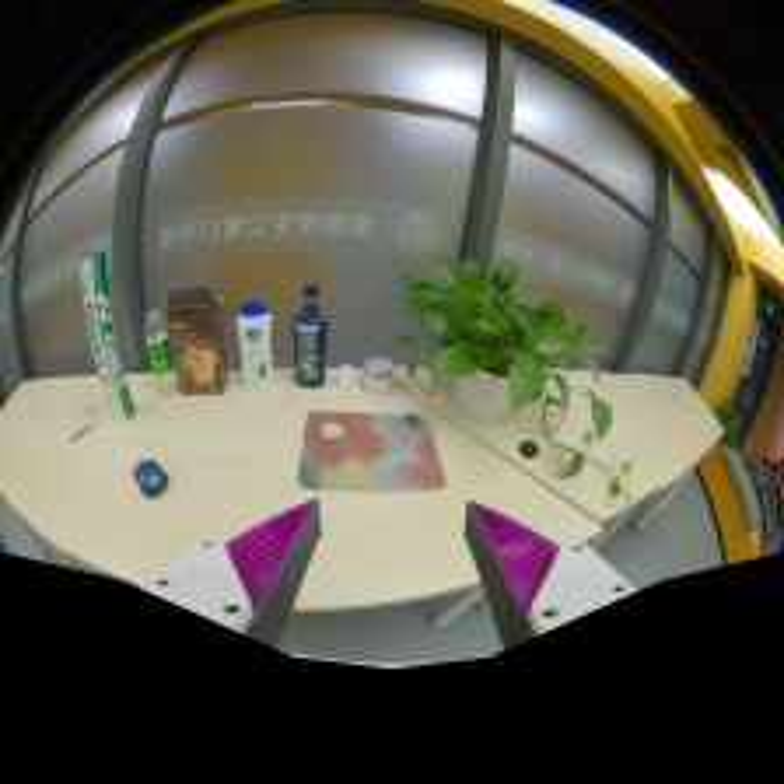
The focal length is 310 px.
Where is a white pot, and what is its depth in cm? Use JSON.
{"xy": [484, 397], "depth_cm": 65.1}
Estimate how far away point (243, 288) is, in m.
0.717
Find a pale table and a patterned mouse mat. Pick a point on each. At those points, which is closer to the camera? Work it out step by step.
Pale table: pixel (246, 474), depth ≈ 46.7 cm
Patterned mouse mat: pixel (372, 446), depth ≈ 57.6 cm
Comparison: 46.7 < 57.6
Answer: pale table
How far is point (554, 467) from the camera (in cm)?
58.4
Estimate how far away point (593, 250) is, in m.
0.858
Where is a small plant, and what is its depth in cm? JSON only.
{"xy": [600, 414], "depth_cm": 47.5}
